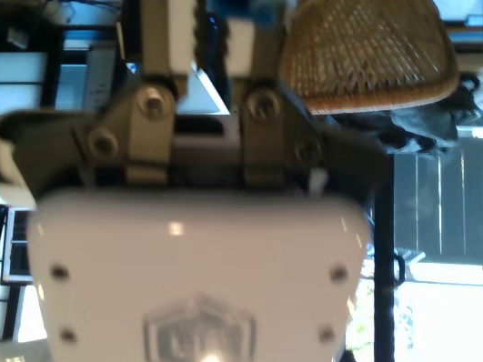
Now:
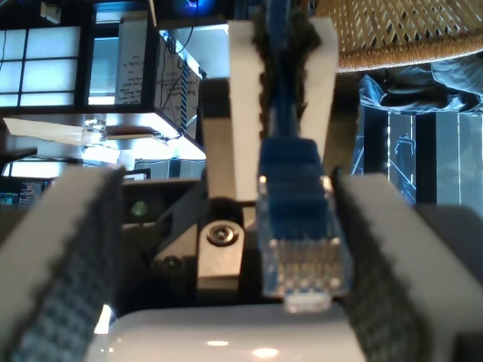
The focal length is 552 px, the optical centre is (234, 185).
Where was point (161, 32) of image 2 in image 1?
[128, 65]
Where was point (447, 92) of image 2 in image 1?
[404, 135]
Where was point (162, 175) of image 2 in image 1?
hidden
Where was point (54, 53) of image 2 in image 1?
[18, 77]
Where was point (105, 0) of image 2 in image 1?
[75, 28]
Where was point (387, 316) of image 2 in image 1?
on the gripper
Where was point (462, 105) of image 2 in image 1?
[419, 147]
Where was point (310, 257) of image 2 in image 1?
moved
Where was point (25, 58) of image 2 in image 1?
out of view
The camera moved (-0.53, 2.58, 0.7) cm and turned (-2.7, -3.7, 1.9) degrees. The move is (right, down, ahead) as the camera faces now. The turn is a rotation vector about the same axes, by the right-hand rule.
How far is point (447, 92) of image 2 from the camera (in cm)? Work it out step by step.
Match in image 1: (404, 135)
Lens distortion: small
Corrected for the turn = (404, 135) rotated by (2.7, 3.7, -1.9) degrees = (443, 101)
Disparity in y = 101 - 92 = 9 px, too small to triangulate
Depth ~ 197.0 cm
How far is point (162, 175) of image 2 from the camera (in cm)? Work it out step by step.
Match in image 1: hidden, so can't triangulate
Depth ~ 249.4 cm
